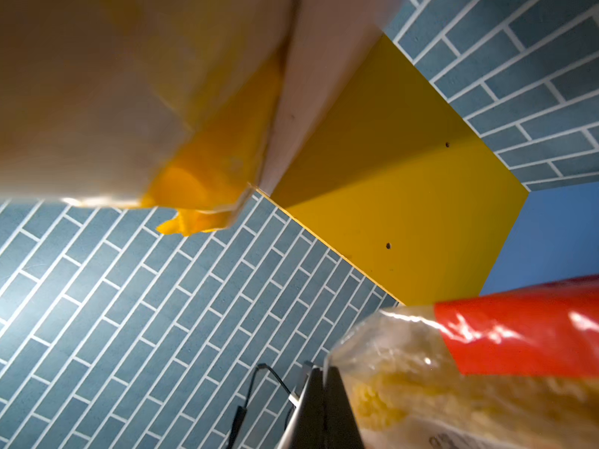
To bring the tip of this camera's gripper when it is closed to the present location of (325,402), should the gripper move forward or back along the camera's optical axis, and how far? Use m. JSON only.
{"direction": "back", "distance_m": 0.019}

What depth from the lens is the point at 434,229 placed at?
10.31 inches

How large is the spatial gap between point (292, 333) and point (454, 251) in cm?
46.6

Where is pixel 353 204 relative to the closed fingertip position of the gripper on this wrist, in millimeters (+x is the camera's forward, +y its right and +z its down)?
(152, 47, -71)

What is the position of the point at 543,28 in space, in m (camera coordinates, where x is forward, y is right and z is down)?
(0.256, 0.262, -0.197)

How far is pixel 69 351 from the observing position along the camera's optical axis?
55.0cm

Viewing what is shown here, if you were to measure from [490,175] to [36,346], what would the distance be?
0.832 metres

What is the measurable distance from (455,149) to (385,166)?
0.090 metres

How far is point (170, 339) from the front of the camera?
582 mm

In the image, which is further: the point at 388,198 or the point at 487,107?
the point at 487,107

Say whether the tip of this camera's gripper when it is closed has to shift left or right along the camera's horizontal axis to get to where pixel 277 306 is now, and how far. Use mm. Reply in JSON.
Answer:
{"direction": "left", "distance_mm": 56}

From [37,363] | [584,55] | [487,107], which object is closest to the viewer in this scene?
[584,55]

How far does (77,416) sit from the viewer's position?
55.6 cm

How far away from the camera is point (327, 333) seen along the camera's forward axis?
64.2 centimetres

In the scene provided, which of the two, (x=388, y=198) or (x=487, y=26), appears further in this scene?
(x=487, y=26)

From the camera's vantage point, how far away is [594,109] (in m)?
0.277

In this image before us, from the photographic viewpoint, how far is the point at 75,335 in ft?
1.806

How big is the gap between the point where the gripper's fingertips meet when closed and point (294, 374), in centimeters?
61.6

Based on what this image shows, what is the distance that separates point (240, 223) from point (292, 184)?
0.392m

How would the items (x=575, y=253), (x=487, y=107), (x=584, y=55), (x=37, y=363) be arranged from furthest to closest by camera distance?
(x=37, y=363) → (x=487, y=107) → (x=584, y=55) → (x=575, y=253)

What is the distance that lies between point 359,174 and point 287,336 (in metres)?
0.496

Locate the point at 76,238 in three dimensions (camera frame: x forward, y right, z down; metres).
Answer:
(0.546, -0.439, 0.026)

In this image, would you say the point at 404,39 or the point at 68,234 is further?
the point at 68,234

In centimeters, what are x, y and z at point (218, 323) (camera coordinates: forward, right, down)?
(59.8, -18.4, 21.4)

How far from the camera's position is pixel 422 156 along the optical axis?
26.2 centimetres

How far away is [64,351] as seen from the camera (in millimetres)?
549

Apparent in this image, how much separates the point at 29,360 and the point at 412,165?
77.0 cm
